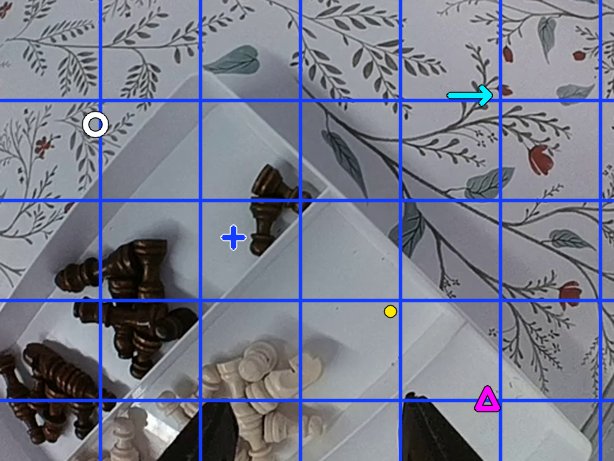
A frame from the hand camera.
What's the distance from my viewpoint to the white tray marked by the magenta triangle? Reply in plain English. Judging by eye, the white tray marked by the magenta triangle is 18.2 centimetres from the camera.
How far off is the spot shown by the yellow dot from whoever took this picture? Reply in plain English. The spot shown by the yellow dot is at a depth of 18.8 centimetres.
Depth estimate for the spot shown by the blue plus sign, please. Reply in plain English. In camera coordinates, the spot shown by the blue plus sign has a depth of 19.6 centimetres.
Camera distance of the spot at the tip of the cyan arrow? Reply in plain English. Relative to the camera, the spot at the tip of the cyan arrow sits at a depth of 19.3 centimetres.
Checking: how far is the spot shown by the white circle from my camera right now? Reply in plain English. From where the picture was taken, the spot shown by the white circle is about 20.9 centimetres away.
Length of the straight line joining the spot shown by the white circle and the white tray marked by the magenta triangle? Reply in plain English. The straight-line distance between the spot shown by the white circle and the white tray marked by the magenta triangle is 26.1 centimetres.
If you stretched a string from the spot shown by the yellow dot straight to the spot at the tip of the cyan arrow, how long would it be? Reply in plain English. The distance from the spot shown by the yellow dot to the spot at the tip of the cyan arrow is 12.4 centimetres.
